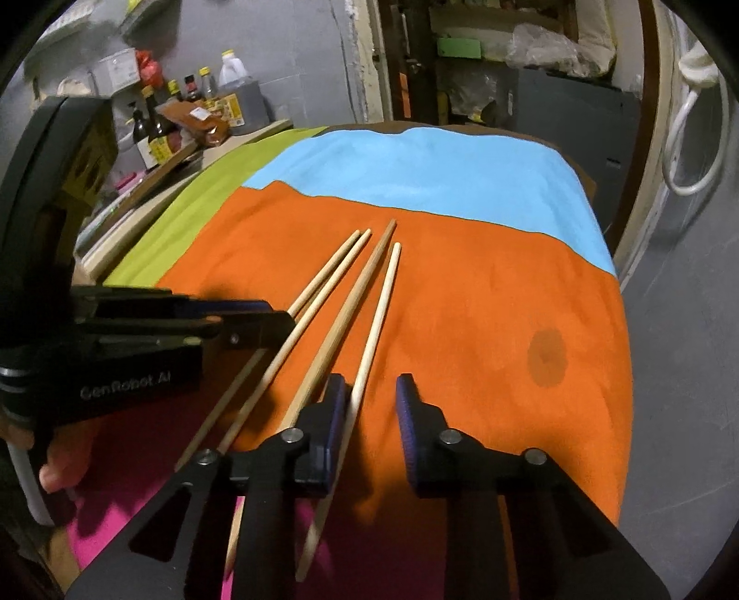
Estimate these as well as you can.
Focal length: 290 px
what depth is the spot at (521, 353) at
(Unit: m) 0.122m
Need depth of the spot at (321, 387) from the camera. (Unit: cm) 12.8cm
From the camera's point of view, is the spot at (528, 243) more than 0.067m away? yep
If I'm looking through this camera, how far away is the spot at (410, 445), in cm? 8.0cm
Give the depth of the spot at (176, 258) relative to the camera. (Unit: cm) 22.4cm
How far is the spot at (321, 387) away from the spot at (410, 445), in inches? 2.4in
